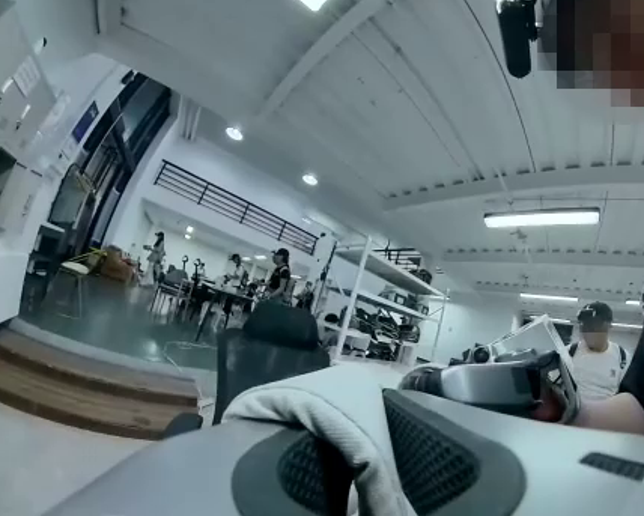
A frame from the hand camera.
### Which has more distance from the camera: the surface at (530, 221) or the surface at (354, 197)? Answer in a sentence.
For the surface at (354, 197) versus the surface at (530, 221), the deeper object is the surface at (354, 197).

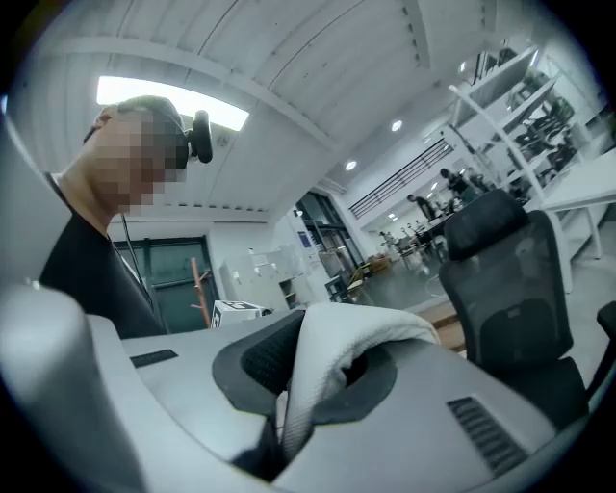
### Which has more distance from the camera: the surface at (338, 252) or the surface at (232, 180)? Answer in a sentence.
For the surface at (232, 180) versus the surface at (338, 252), the deeper object is the surface at (338, 252).

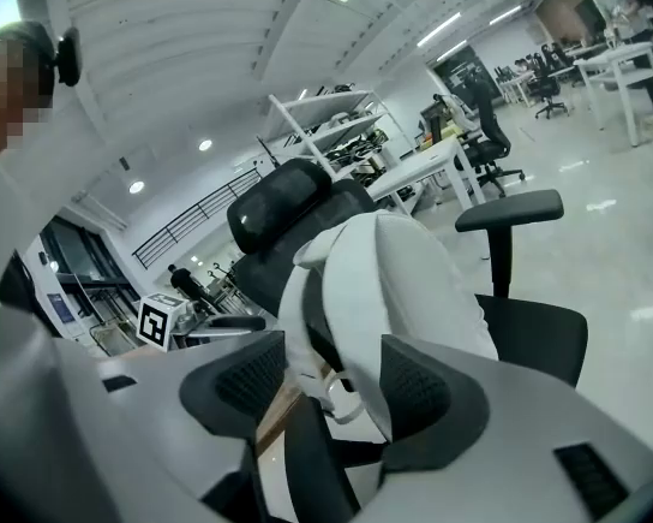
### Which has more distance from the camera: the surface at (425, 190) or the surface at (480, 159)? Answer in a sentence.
For the surface at (480, 159) versus the surface at (425, 190), the deeper object is the surface at (425, 190).

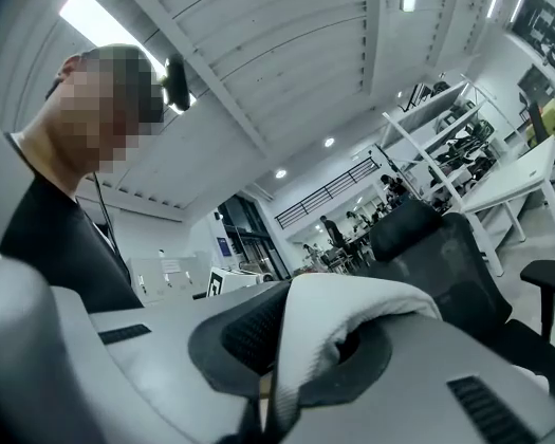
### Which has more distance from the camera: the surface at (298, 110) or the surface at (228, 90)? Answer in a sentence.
For the surface at (228, 90) versus the surface at (298, 110), the deeper object is the surface at (298, 110).

